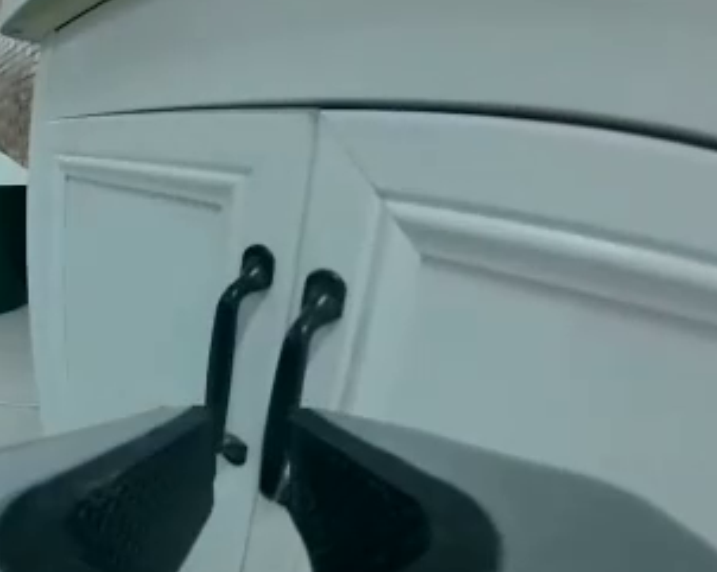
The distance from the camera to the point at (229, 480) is 7.7 inches.
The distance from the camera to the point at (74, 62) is 7.5 inches.
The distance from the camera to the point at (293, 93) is 5.2 inches.
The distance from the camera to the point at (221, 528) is 8.3 inches.
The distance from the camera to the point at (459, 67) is 4.3 inches.
